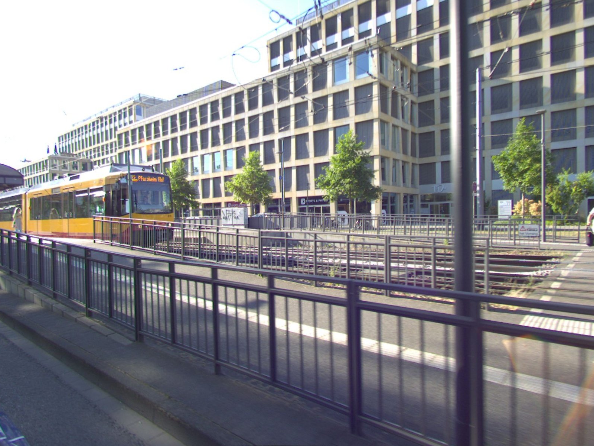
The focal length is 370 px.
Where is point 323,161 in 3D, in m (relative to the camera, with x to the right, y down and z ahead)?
(3.02, -6.93, 42.74)

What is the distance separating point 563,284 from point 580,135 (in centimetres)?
3918

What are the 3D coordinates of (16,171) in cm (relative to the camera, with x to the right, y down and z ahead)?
(-1013, -180, 1293)

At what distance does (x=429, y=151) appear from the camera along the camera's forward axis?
152ft

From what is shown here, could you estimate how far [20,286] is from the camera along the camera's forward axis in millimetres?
6831

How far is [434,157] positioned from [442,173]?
6.95 feet

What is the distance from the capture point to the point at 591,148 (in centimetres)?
3693

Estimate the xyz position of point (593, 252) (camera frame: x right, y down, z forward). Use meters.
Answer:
(8.89, 0.86, 11.56)

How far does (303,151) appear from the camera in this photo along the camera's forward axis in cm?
4487

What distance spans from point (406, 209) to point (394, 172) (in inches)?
283

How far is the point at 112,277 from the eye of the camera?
765cm

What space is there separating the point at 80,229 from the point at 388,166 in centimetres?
3186

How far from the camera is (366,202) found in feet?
115

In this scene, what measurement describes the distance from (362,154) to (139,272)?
2698 centimetres

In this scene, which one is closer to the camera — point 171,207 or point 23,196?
point 171,207

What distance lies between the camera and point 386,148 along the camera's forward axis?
4085cm

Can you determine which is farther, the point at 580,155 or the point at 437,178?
the point at 437,178

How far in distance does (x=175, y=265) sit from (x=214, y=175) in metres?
47.8

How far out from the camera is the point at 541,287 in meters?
7.01

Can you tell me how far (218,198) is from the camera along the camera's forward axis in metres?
55.1

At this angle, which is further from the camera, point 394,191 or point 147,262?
point 394,191

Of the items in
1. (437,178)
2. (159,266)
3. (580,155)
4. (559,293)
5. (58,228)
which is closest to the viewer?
(559,293)

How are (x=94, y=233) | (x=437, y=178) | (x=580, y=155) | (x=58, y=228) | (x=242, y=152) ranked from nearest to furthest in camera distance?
1. (x=94, y=233)
2. (x=58, y=228)
3. (x=580, y=155)
4. (x=437, y=178)
5. (x=242, y=152)
